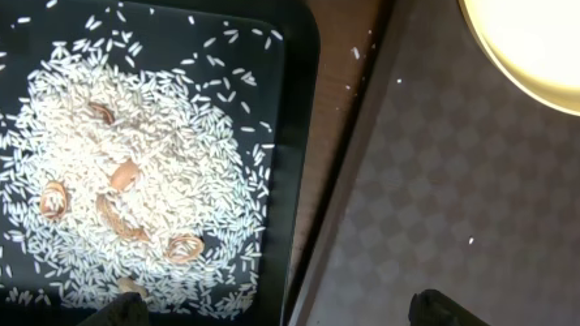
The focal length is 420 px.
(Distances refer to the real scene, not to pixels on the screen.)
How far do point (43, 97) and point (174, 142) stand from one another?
0.068 metres

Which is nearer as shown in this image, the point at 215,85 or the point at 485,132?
the point at 215,85

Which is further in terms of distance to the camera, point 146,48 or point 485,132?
point 485,132

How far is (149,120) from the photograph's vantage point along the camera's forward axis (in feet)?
0.706

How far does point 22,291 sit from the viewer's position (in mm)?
224

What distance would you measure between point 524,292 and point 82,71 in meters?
0.288

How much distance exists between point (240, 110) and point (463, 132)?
127 millimetres

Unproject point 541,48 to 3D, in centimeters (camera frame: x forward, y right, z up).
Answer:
(23.8, 14.0, 6.4)

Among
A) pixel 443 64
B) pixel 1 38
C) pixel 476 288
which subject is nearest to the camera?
pixel 1 38

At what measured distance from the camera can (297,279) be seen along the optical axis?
0.247 metres

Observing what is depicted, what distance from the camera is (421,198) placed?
0.248 m

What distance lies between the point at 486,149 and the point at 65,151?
0.759 feet

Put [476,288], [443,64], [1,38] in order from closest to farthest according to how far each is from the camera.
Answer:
[1,38] < [443,64] < [476,288]

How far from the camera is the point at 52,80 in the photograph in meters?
0.206

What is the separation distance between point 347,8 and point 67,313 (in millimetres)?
226

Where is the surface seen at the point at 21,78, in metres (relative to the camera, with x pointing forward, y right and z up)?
(0.204, -0.133, 0.042)

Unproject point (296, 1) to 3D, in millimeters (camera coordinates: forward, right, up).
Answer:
(197, 3, 75)

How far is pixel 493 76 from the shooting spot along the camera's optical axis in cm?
24.0

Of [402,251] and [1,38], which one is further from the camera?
[402,251]

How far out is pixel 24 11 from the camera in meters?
0.199

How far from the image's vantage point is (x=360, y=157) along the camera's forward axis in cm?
23.7

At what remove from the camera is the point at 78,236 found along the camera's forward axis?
222mm

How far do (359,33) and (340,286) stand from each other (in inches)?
5.67
